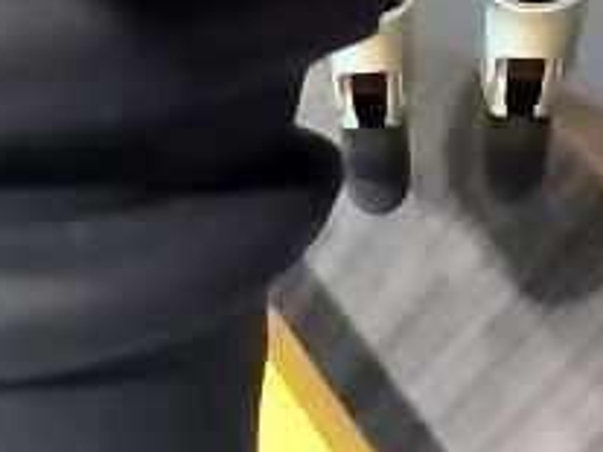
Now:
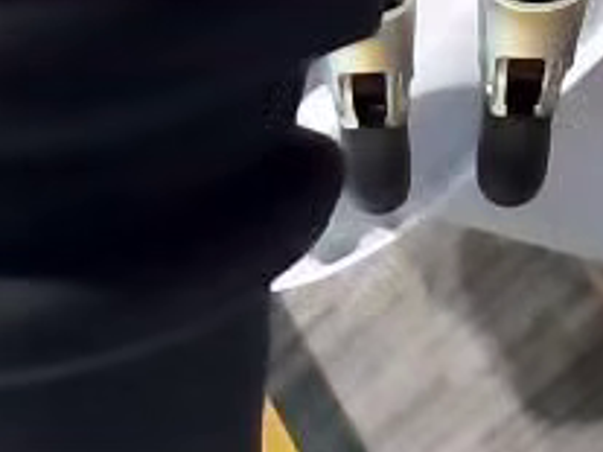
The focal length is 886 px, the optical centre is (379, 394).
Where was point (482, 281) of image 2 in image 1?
[468, 180]
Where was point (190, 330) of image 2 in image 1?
on the gripper
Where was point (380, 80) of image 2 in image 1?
on the gripper
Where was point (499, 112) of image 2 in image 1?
on the gripper
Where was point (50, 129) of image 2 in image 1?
on the gripper
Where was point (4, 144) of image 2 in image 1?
on the gripper
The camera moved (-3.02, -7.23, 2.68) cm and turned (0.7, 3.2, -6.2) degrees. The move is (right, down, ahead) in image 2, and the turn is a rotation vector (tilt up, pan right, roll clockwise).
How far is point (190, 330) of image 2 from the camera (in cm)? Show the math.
In image 1: it moves with the camera, so can't triangulate
Depth ≈ 5.8 cm
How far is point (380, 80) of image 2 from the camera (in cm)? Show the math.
In image 1: it moves with the camera, so can't triangulate
Depth ≈ 16.0 cm
